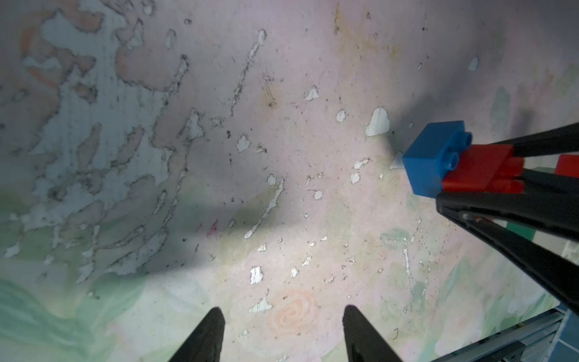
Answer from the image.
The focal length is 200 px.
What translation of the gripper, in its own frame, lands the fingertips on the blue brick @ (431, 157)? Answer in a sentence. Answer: Move 84mm right, 53mm up and 49mm forward.
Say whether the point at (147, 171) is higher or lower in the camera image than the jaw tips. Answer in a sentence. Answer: In the camera image, the point at (147, 171) appears higher than the jaw tips.
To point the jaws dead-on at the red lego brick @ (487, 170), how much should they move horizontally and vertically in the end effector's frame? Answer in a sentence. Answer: The offset is 110mm right and 49mm up.
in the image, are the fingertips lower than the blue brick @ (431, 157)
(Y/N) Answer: Y.
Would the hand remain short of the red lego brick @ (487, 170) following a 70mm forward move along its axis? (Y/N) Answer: N
